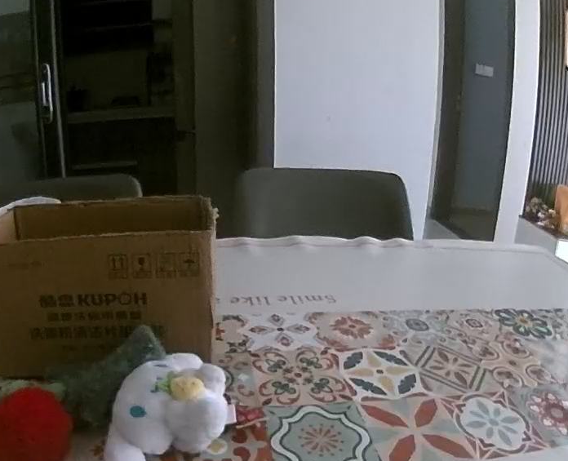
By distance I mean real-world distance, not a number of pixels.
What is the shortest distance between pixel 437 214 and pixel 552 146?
3.839ft

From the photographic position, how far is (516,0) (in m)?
2.706

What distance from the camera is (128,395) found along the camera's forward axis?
0.359 meters

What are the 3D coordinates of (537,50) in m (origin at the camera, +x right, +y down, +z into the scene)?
(1.516, -1.140, 2.595)

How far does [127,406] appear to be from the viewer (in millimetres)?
350

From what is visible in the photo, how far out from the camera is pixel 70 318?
438 mm

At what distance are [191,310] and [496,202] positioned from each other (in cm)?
305.6

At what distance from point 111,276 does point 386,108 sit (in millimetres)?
1493

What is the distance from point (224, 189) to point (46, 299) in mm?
1539

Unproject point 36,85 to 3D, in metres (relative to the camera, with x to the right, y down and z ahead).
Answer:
(-0.826, -0.554, 1.570)

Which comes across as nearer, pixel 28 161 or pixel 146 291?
pixel 146 291

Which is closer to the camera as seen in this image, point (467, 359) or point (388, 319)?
point (467, 359)

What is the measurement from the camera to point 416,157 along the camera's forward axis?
5.985ft

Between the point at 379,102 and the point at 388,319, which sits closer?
the point at 388,319

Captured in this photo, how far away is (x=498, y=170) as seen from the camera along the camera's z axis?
10.140ft

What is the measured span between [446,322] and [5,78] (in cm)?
163.0

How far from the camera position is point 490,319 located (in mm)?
664

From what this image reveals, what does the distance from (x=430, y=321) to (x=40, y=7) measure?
1596 millimetres

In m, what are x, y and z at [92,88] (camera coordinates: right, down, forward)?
(-0.669, -0.552, 1.716)

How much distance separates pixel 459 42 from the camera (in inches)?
135.88

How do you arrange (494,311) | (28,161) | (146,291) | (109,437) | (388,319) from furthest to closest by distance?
(28,161) > (494,311) > (388,319) > (146,291) > (109,437)

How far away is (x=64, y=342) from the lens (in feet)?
1.454

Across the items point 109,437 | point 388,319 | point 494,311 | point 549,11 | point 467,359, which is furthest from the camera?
point 549,11
